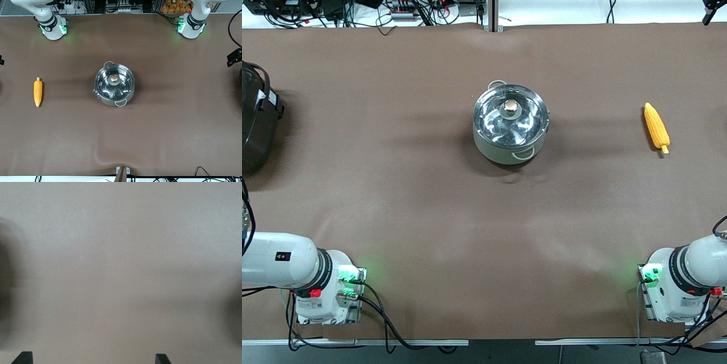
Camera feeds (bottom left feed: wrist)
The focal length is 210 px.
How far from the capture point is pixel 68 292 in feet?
1.99

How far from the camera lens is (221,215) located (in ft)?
1.93

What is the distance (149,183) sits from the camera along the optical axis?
573mm

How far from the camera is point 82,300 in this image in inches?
24.00

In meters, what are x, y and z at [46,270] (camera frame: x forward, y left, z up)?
(0.596, 0.218, 0.008)

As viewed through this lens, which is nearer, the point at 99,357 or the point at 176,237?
the point at 176,237

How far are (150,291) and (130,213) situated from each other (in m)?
0.23

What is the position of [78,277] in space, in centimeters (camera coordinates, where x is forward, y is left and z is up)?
(60.1, 12.4, -1.5)

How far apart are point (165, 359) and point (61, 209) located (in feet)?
1.73

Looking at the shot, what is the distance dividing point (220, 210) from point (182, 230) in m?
0.11

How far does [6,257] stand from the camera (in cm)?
58.9

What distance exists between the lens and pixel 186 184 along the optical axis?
57.6 cm

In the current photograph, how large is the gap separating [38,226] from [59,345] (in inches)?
14.33

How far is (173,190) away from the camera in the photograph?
57.7 cm

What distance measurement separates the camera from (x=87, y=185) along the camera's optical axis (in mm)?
569

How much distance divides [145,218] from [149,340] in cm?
35.6

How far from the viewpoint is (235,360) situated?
2.114 ft

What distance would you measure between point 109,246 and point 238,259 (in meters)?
0.36

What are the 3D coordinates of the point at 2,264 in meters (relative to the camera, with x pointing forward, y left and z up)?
(0.591, 0.350, 0.026)

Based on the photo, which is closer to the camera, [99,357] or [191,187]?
[191,187]
